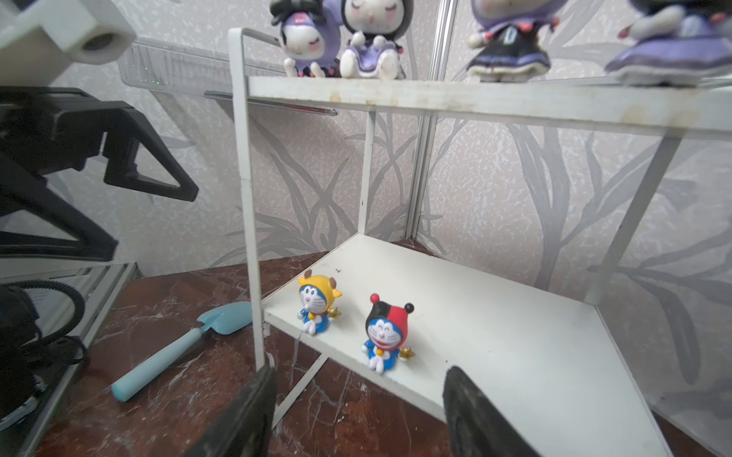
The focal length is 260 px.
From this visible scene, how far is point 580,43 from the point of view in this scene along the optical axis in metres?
0.425

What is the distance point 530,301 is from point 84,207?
760 mm

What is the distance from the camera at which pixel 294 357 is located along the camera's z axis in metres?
0.386

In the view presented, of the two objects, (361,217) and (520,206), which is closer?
(361,217)

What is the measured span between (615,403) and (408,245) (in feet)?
1.922

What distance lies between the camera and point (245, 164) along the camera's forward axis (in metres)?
0.183

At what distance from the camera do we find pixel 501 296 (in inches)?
10.86

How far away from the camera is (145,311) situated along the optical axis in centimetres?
44.5

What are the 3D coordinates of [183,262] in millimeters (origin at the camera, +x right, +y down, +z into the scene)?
(-410, 71, 611)

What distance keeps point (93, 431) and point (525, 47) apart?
1.578 feet

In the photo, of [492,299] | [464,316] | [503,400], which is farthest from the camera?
[492,299]

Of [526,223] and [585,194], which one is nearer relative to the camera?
[585,194]

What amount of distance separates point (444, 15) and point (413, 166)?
0.351 m

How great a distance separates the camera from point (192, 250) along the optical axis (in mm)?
610

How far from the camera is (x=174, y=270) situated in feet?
1.998

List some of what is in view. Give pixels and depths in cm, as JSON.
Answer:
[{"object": "red-black toy", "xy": [386, 336], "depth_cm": 17.1}, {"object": "leg", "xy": [250, 217], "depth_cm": 19.6}, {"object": "yellow toy", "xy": [317, 301], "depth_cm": 19.7}]

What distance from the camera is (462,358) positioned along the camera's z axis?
0.200 m

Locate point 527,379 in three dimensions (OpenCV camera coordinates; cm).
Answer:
(12.4, 10.2, 18.7)
